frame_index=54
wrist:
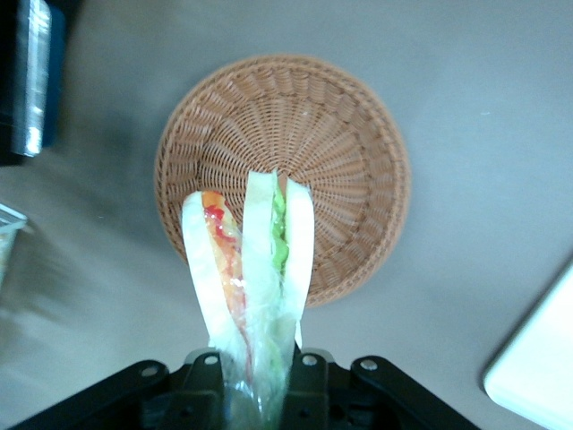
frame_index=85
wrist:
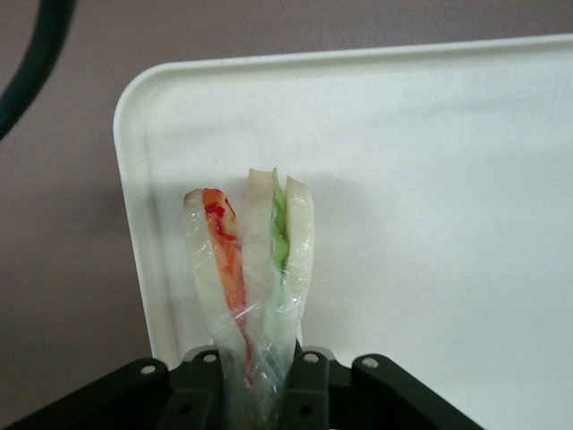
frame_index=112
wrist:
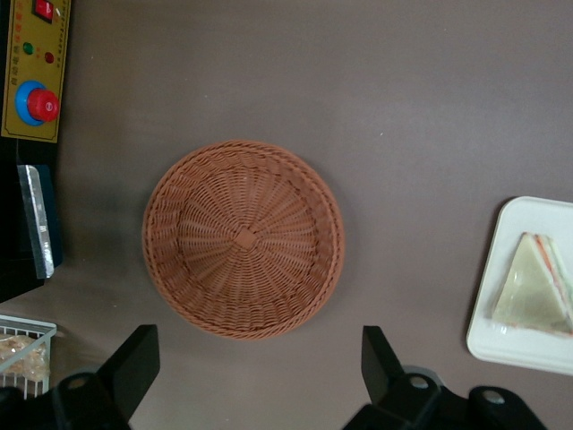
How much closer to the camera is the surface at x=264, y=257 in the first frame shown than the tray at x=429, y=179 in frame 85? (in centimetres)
6.0
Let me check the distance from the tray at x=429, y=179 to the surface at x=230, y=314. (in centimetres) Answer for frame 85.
13.1
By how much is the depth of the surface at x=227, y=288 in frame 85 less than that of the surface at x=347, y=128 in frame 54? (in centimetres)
29.4
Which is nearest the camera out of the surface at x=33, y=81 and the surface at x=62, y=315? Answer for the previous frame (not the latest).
surface at x=33, y=81
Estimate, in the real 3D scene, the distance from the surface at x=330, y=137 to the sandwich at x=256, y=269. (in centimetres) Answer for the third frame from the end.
32.1
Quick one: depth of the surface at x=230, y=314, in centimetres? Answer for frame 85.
12.2
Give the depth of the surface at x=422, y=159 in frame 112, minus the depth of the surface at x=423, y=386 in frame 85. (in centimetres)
41.6
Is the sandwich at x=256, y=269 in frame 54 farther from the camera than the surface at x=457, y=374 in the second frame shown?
No
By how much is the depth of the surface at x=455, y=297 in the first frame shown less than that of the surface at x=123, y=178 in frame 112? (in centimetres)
8.0
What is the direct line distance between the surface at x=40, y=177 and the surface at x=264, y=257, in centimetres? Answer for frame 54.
49.1
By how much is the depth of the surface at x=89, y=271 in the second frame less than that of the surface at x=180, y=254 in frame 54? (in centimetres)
23.5
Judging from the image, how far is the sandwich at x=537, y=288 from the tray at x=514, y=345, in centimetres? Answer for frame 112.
10.0
